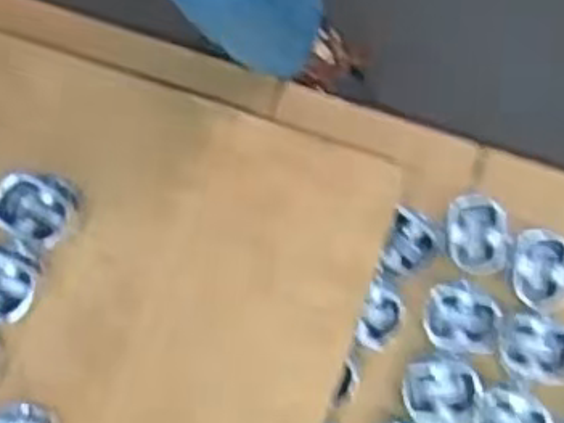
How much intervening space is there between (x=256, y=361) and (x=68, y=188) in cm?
25.6

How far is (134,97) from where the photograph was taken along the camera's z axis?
99.8cm

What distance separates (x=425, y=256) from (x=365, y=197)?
9.1cm

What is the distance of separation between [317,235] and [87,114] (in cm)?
27.7

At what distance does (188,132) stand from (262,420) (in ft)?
0.97

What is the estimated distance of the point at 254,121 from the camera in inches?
37.50

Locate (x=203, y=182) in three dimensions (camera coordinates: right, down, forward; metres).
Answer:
(-0.078, -0.030, 0.963)

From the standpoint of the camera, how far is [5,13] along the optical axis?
1.05 metres

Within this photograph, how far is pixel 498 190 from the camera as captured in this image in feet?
3.14

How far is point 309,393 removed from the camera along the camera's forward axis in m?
0.92

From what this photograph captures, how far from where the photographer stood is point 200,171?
38.01 inches

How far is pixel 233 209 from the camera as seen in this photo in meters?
0.95

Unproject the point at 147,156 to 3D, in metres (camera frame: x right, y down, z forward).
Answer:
(-0.136, -0.057, 0.984)

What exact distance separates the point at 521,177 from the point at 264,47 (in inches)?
12.27

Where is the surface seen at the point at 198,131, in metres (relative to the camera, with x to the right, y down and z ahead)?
(-0.084, -0.083, 0.973)

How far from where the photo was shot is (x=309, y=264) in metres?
0.93

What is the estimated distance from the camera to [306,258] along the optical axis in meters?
0.93

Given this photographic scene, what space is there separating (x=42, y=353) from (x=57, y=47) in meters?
0.32
